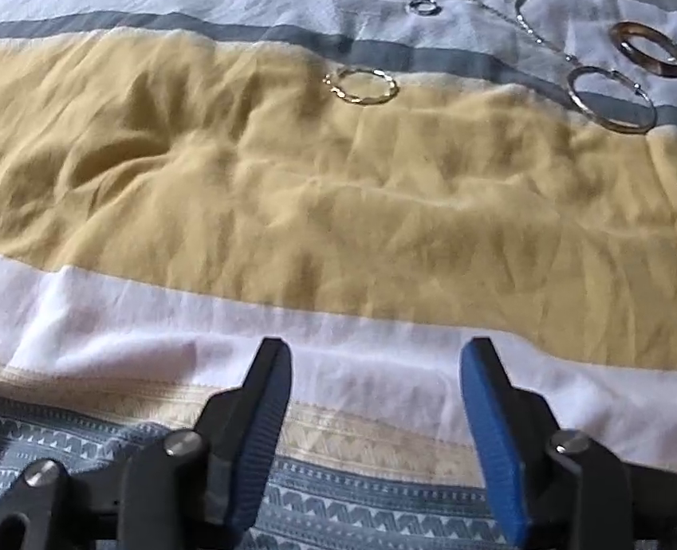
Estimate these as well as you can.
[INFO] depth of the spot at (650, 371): 18 centimeters
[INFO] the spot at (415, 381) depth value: 17 centimeters
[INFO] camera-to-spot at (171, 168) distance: 23 centimeters
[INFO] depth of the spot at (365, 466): 16 centimeters
